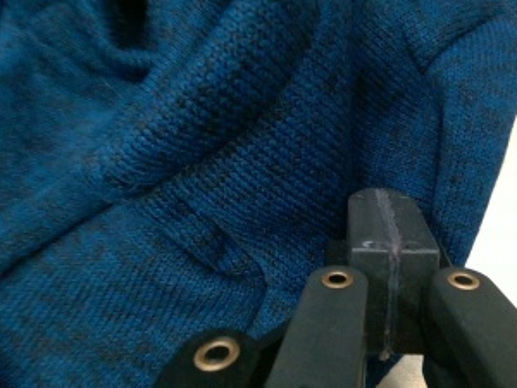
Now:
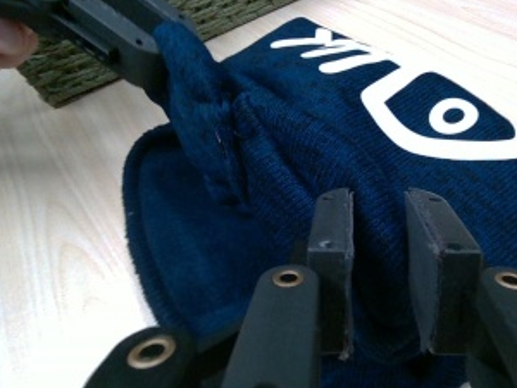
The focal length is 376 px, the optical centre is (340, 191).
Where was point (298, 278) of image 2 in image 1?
on the gripper
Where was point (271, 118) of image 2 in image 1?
moved
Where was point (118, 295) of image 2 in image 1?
out of view
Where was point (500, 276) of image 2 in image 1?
on the gripper
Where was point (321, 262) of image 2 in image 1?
on the gripper
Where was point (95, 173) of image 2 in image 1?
out of view
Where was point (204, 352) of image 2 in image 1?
on the gripper
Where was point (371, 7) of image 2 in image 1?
out of view
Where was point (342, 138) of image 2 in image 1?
moved
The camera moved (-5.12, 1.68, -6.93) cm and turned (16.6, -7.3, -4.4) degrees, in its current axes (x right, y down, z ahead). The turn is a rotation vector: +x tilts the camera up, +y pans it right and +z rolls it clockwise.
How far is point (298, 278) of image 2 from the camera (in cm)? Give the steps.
In image 1: it moves with the camera, so can't triangulate
Depth ≈ 6.8 cm
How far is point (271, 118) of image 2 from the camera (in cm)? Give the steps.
In image 1: it moved, so can't triangulate
Depth ≈ 13.6 cm
